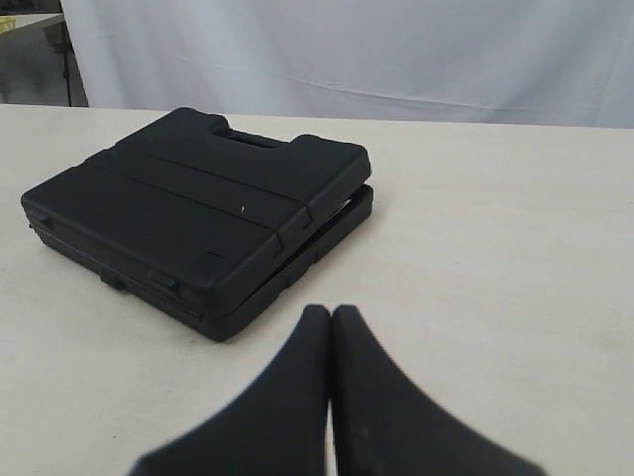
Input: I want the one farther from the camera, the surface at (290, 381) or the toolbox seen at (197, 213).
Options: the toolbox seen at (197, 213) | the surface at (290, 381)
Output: the toolbox seen at (197, 213)
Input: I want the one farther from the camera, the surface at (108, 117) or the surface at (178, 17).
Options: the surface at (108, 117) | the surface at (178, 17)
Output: the surface at (178, 17)
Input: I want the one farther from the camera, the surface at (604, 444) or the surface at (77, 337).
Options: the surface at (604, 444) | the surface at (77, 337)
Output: the surface at (77, 337)
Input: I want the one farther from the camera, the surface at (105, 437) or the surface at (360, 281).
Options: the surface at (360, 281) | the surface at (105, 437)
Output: the surface at (360, 281)
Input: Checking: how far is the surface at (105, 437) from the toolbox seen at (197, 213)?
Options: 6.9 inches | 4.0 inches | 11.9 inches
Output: 6.9 inches
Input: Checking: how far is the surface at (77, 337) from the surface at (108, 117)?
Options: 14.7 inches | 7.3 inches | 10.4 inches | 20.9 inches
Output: 20.9 inches
